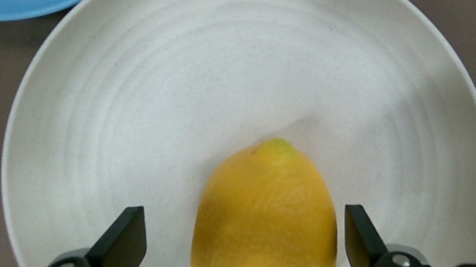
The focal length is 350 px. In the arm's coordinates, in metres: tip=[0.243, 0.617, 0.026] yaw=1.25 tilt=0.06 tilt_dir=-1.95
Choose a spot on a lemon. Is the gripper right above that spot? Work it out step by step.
Lemon: at (264, 221)
Going straight down, the gripper lands at: (245, 212)
Error right in the image: about 0.010 m
Error up in the image: about 0.016 m, ignoring height (the point only appears below the landing spot because of the viewpoint)
Image right, in the arm's axes = (cos(yaw), sin(yaw)) = (cos(1.25), sin(1.25)) = (0.315, 0.949)
Image up, in the arm's axes = (-sin(yaw), cos(yaw)) = (-0.949, 0.315)
Move = error right * image right + error up * image up = 0.010 * (0.315, 0.949) + 0.016 * (-0.949, 0.315) = (-0.012, 0.015) m
New position = tip + move = (0.243, 0.617) + (-0.012, 0.015) = (0.231, 0.632) m
Distance to move = sqrt((-0.012)^2 + 0.015^2) = 0.019 m
Lined up (within 0.02 m)? 0.019 < 0.02, so yes
